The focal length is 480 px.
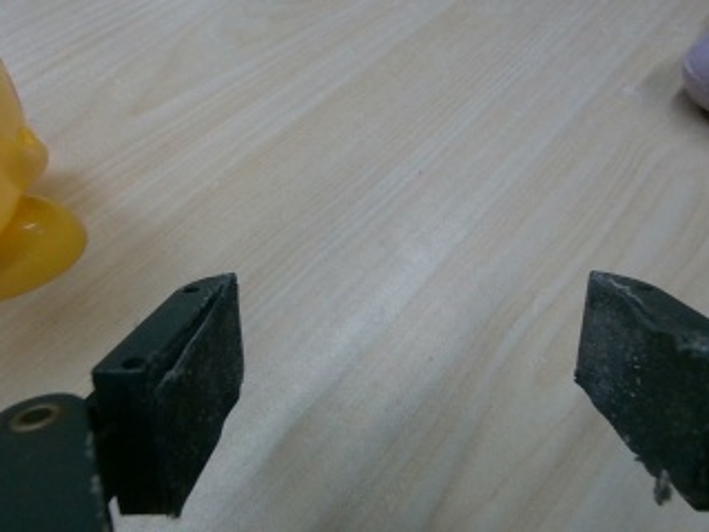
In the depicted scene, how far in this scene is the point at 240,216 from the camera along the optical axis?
164mm

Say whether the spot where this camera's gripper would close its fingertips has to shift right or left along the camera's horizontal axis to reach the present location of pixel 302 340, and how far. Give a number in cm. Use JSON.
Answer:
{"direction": "left", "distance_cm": 2.9}

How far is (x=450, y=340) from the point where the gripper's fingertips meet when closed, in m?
0.032

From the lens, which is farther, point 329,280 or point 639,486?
point 329,280

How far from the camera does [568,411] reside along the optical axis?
12.7 centimetres

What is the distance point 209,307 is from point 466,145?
129mm

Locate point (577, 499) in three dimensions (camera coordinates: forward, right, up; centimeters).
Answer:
(11.6, 5.5, -5.8)

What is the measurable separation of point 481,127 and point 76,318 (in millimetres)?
154

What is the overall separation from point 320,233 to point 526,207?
0.071 metres

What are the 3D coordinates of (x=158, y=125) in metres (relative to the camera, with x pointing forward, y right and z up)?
(0.189, -0.076, 0.055)

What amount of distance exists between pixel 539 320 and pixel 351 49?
5.63 inches

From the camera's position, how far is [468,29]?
0.217 meters

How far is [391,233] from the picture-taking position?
0.159 metres

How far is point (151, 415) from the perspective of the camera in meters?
0.063

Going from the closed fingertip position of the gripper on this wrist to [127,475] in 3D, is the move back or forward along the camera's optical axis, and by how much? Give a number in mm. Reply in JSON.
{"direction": "back", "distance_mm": 47}

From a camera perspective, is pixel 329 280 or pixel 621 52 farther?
pixel 621 52

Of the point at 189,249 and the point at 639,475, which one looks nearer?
the point at 639,475

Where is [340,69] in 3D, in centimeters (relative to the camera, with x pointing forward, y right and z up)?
(20.4, -0.6, 8.3)

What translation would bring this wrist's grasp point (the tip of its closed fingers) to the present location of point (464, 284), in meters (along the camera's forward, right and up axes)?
(0.035, 0.020, 0.002)

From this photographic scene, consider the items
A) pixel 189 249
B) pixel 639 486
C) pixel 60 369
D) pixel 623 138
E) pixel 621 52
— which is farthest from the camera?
pixel 621 52

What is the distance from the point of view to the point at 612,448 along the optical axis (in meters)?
0.122

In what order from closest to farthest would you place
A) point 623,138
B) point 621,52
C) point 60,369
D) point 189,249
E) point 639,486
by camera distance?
point 639,486, point 60,369, point 189,249, point 623,138, point 621,52

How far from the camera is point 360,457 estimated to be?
0.402ft

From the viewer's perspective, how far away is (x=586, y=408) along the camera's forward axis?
127 mm

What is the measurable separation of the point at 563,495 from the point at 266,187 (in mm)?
130

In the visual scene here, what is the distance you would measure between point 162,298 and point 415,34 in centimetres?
15.9

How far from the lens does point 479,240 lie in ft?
0.514
